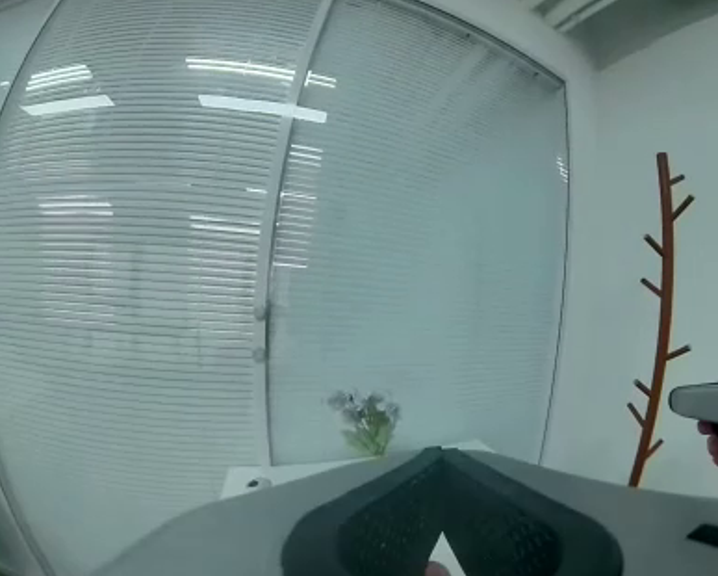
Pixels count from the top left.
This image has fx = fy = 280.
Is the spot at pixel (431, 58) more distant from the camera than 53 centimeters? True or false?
true

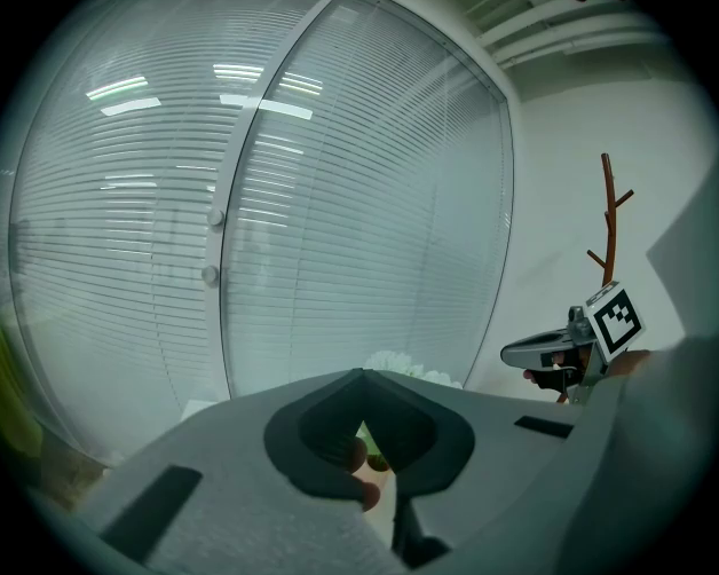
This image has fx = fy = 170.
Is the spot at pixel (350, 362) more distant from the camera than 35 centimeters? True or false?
true

